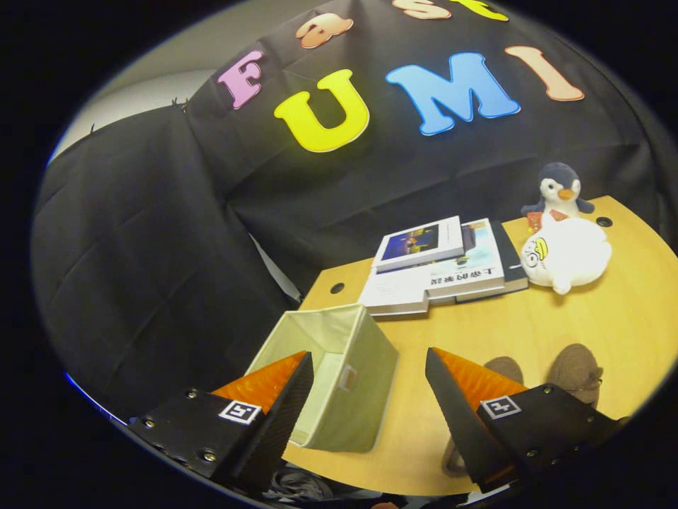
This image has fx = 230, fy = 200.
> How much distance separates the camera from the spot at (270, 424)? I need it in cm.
Its depth is about 6.4 centimetres.
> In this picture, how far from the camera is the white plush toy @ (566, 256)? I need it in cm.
It's roughly 25.7 centimetres from the lens.
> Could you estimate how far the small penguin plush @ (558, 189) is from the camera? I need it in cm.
Around 29.5 centimetres.
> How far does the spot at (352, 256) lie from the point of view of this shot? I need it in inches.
37.8 inches, roughly.
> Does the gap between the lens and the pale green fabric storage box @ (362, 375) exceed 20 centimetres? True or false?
true
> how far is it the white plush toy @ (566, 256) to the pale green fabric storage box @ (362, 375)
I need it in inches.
I get 16.3 inches.
